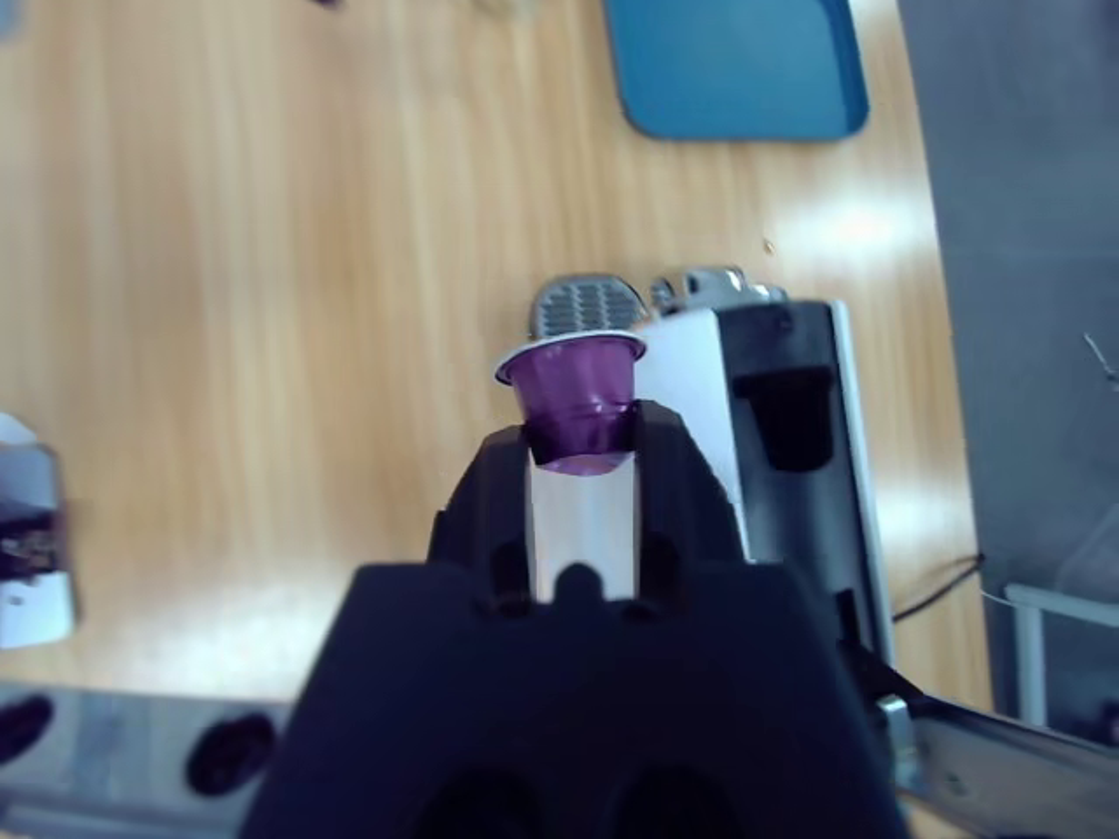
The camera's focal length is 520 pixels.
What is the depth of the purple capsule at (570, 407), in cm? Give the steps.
Physical size: about 3.1 cm
Edge pixels: (570, 334), (570, 472)
Apparent size = 472 - 334 = 138 px
Distance from the camera = focal length * physical size / apparent size = 520 * 3.1 / 138 = 11.7 cm
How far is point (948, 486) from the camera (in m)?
0.483
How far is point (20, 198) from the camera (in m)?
0.288
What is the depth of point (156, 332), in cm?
30.8
